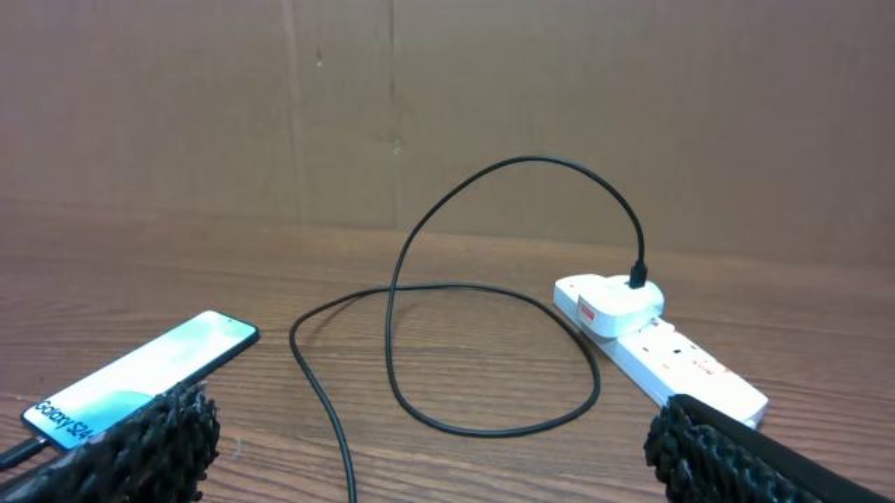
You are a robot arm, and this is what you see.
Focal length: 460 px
Seen from the wrist camera, the phone at x=188, y=351 is offset from the fingertips by 22.1 cm to the left.
With respect to the gripper tips, the lateral displacement of the white plug at x=613, y=312 is 13.8 cm to the right.
The distance between the lens and the white plug at x=613, y=312 is 37.1 cm.
